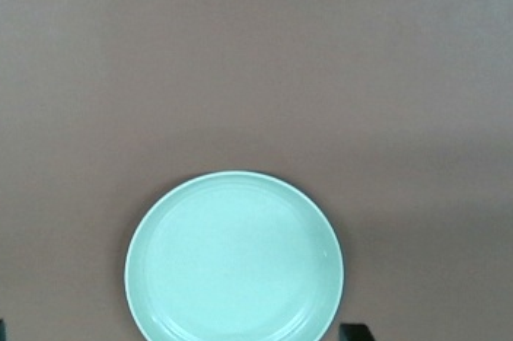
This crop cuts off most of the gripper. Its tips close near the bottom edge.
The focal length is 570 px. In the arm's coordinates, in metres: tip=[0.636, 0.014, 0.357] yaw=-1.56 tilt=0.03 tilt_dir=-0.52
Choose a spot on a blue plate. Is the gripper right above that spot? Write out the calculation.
Blue plate: at (235, 265)
Where the gripper would land: (194, 158)
Gap right in the picture ≈ 0.037 m
Gap up in the picture ≈ -0.102 m
Picture right, in the arm's axes = (cos(yaw), sin(yaw)) = (cos(-1.56), sin(-1.56)) = (0.011, -1.000)
Picture up, in the arm's axes = (-sin(yaw), cos(yaw)) = (1.000, 0.011)
Move = gap right × picture right + gap up × picture up = 0.037 × (0.011, -1.000) + (-0.102) × (1.000, 0.011) = (-0.102, -0.038) m
New position = tip + move = (0.636, 0.014) + (-0.102, -0.038) = (0.534, -0.024) m
Length of the move = √((-0.102)² + (-0.038)²) = 0.109 m
Lined up (within 0.02 m)? 0.109 ≥ 0.02, so no
